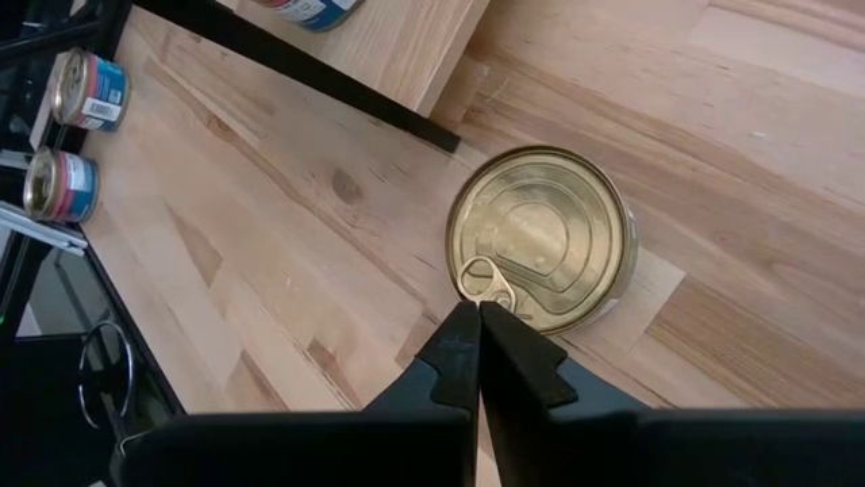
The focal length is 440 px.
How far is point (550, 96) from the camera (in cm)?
23.0
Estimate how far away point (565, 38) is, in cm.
22.9
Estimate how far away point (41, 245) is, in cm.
59.6
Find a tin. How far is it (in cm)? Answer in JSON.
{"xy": [542, 218], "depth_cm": 19.5}
